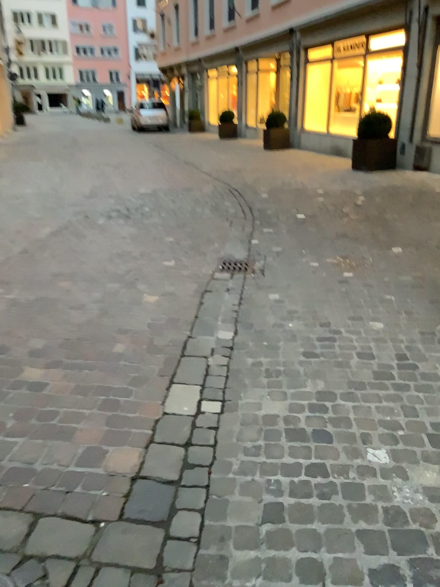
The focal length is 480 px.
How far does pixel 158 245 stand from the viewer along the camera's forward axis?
4.60 metres

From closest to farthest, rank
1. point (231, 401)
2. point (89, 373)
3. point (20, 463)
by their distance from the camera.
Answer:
point (20, 463) < point (231, 401) < point (89, 373)

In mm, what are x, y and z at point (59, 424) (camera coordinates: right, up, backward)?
(-677, -582, -2049)

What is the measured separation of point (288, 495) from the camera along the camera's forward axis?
65.9 inches

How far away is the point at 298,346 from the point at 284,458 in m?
0.99

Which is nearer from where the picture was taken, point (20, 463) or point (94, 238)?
point (20, 463)

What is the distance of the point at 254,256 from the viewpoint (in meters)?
4.35

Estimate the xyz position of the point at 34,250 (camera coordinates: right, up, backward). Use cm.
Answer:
(-167, 34, -438)

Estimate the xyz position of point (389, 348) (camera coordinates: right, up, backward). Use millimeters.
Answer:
(960, -346, -2717)

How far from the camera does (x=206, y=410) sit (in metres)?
2.19

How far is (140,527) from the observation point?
154cm

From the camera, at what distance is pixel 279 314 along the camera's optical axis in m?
3.20

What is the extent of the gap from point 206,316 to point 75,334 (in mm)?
833

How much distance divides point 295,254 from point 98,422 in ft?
9.07

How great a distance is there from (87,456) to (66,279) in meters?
2.17

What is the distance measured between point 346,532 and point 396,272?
9.23 feet

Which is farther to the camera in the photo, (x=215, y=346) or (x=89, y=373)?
(x=215, y=346)

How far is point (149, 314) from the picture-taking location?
319 cm

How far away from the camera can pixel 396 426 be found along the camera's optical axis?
2025 millimetres

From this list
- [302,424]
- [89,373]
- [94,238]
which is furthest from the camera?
[94,238]

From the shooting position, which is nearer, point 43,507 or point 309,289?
point 43,507

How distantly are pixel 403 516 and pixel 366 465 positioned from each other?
25 cm

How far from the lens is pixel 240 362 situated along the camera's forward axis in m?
2.61
